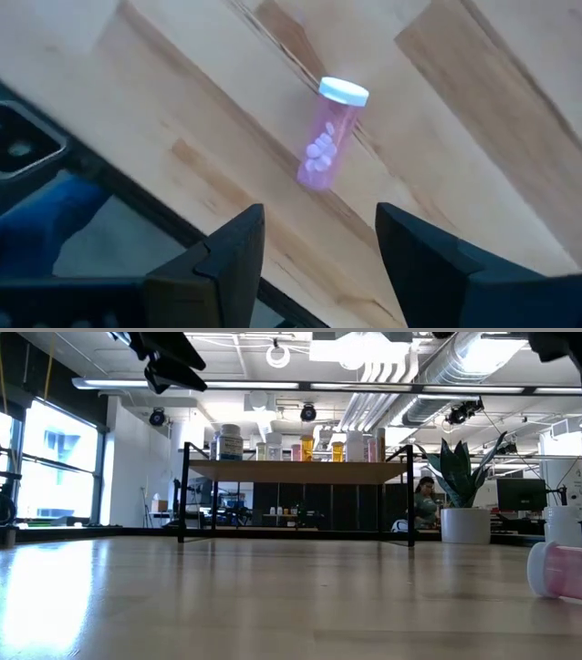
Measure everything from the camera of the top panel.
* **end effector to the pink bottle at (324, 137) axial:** 0.078 meters.
